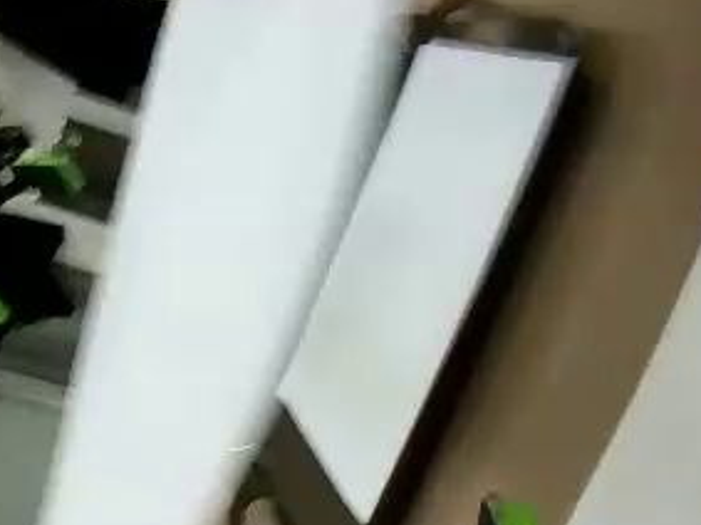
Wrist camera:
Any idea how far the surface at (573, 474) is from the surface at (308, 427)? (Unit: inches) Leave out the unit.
11.6
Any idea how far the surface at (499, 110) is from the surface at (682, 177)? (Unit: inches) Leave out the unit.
6.8
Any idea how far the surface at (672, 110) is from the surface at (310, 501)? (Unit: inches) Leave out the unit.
14.4
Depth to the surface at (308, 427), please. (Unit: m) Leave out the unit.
0.660
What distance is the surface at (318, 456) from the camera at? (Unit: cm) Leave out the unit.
62.9
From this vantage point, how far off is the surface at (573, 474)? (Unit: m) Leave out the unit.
0.399
